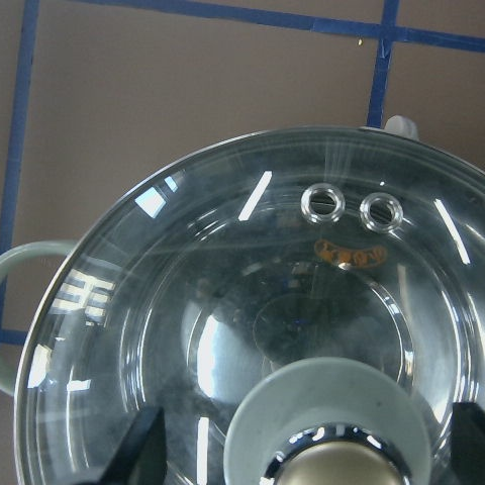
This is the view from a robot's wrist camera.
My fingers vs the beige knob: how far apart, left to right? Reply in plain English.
That's 7mm right.

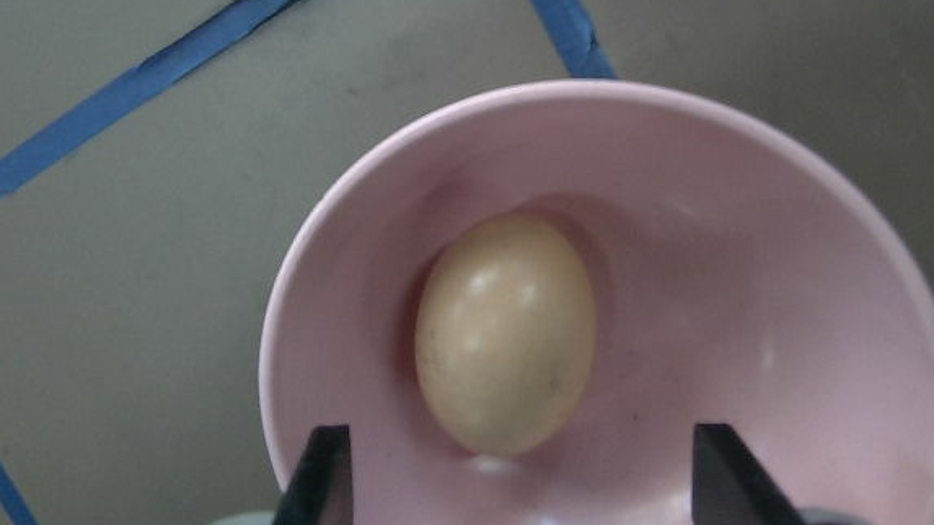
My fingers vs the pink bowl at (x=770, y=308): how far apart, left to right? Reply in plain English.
That's 58mm right.

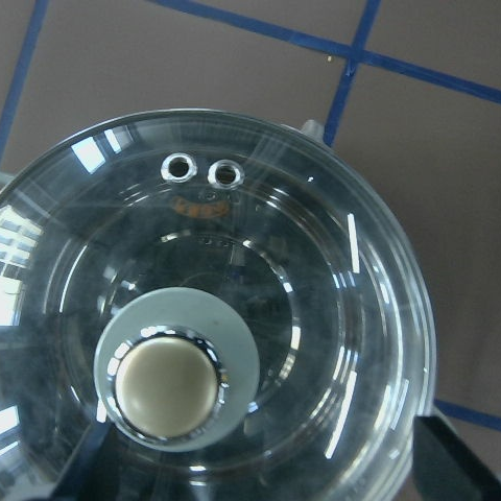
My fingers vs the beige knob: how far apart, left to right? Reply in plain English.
That's 32mm left.

